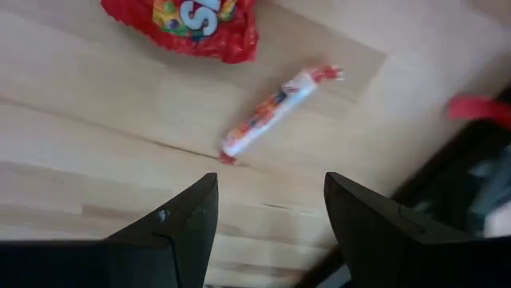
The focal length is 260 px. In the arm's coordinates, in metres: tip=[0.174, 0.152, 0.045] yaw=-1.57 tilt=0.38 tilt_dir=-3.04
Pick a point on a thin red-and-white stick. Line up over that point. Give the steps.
Thin red-and-white stick: pixel (275, 108)
Going straight down, the gripper lands at: (269, 115)
Error right in the image ≈ 0.003 m
Error up in the image ≈ 0.005 m
Image right, in the arm's axes = (cos(yaw), sin(yaw)) = (cos(-1.57), sin(-1.57)) = (0.001, -1.000)
Image up, in the arm's axes = (-sin(yaw), cos(yaw)) = (1.000, 0.001)
Move = error right * image right + error up * image up = 0.003 * (0.001, -1.000) + 0.005 * (1.000, 0.001) = (0.005, -0.003) m
Goal = tip + move = (0.174, 0.152) + (0.005, -0.003) = (0.179, 0.149) m
Distance to move = sqrt(0.005^2 + (-0.003)^2) = 0.006 m
Lined up to begin with (within 0.02 m)? 0.006 < 0.02, so yes
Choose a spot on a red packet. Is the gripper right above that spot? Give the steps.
Red packet: pixel (192, 23)
Going straight down, the gripper lands at: (269, 115)
Error right in the image ≈ -0.034 m
Error up in the image ≈ 0.053 m
Image right, in the arm's axes = (cos(yaw), sin(yaw)) = (cos(-1.57), sin(-1.57)) = (0.001, -1.000)
Image up, in the arm's axes = (-sin(yaw), cos(yaw)) = (1.000, 0.001)
Move = error right * image right + error up * image up = -0.034 * (0.001, -1.000) + 0.053 * (1.000, 0.001) = (0.053, 0.034) m
Goal = tip + move = (0.174, 0.152) + (0.053, 0.034) = (0.227, 0.186) m
Distance to move = sqrt(0.053^2 + 0.034^2) = 0.063 m
Lined up (within 0.02 m)? 0.063 >= 0.02, so no
